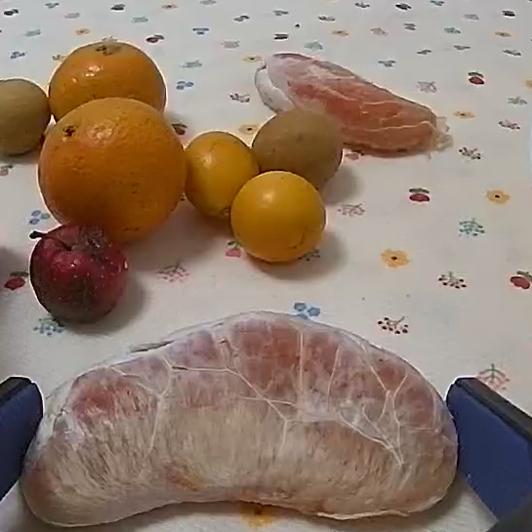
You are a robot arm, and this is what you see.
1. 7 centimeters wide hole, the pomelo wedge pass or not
Yes
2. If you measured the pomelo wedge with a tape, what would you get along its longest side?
8.3 centimeters
